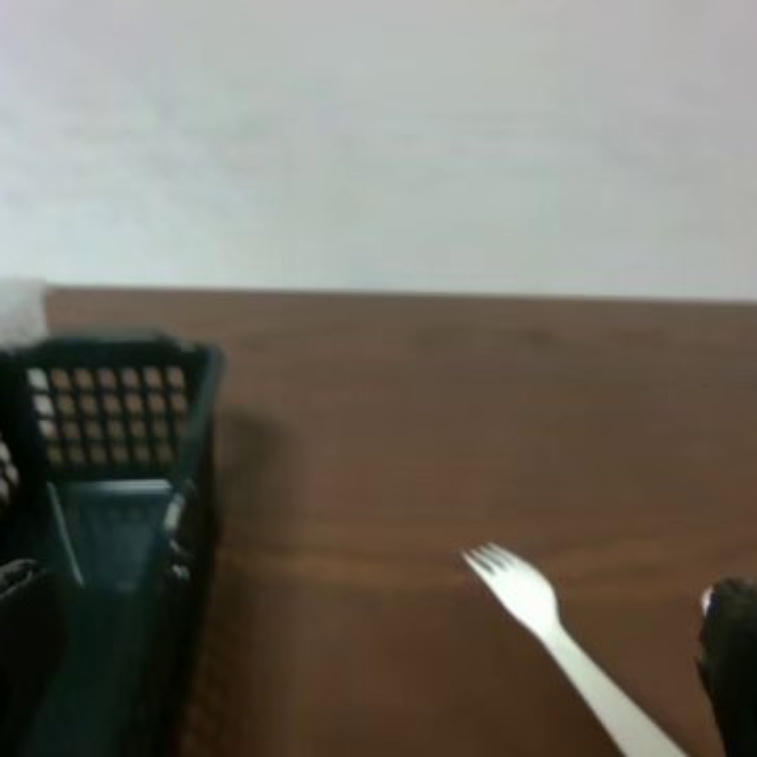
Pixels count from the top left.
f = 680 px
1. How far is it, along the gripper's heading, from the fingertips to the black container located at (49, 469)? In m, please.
~0.254m
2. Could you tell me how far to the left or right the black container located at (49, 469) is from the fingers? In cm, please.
Left 18.7cm
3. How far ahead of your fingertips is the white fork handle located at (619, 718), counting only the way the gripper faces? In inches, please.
~4.5in
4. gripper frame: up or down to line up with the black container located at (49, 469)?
Down
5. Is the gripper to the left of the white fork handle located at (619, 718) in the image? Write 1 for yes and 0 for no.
1
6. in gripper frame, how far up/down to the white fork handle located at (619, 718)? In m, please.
Down 0.160m
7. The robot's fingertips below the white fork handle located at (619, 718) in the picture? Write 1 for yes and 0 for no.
0
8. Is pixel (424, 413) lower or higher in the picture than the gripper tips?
Higher
